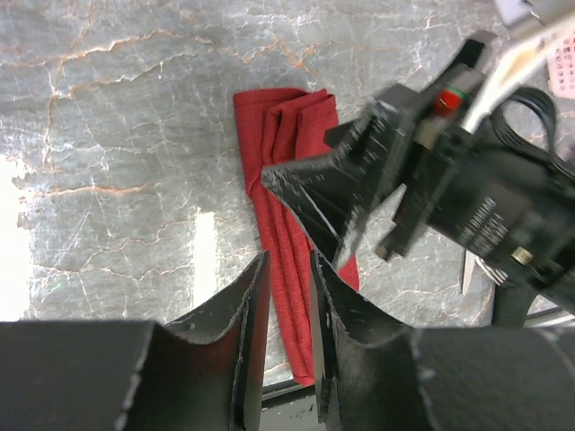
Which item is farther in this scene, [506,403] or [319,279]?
[319,279]

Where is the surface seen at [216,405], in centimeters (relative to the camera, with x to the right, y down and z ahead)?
(-1.4, 3.5, 6.4)

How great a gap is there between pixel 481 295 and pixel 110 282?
47.0 cm

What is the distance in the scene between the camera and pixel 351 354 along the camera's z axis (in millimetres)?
59

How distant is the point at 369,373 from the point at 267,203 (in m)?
0.25

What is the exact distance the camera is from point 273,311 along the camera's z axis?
325mm

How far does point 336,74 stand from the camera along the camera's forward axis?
12.90 inches

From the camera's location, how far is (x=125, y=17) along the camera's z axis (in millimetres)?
237

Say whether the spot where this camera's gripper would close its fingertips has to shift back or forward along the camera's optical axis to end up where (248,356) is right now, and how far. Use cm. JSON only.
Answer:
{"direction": "back", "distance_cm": 5.6}

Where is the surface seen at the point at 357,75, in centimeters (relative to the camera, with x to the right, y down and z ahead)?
(6.2, -13.7, 34.0)

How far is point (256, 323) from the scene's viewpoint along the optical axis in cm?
10.9

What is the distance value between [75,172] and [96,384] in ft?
0.80

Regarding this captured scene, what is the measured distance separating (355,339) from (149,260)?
0.771 ft

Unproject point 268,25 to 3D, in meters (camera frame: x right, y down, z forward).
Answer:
(-0.020, -0.158, 0.288)

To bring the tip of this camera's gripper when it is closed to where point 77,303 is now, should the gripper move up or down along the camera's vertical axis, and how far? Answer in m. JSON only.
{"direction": "down", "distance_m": 0.042}

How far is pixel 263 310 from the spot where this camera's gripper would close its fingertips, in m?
0.03

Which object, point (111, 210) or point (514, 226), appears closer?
point (514, 226)

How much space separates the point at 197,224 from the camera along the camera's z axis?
0.28 m

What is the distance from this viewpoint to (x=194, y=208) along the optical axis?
0.28 meters

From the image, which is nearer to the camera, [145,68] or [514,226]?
[514,226]

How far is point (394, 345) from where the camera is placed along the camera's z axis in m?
0.04

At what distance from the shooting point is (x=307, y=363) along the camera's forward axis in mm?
337

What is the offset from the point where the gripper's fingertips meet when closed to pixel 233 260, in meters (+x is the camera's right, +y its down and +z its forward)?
(-0.049, 0.019, 0.150)

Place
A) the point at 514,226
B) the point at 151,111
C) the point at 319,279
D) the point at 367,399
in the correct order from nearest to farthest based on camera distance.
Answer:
the point at 367,399, the point at 319,279, the point at 514,226, the point at 151,111

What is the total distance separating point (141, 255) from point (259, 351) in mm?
175

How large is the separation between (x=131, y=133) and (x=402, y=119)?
199mm

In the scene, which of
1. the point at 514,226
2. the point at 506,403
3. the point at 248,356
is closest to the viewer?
the point at 506,403
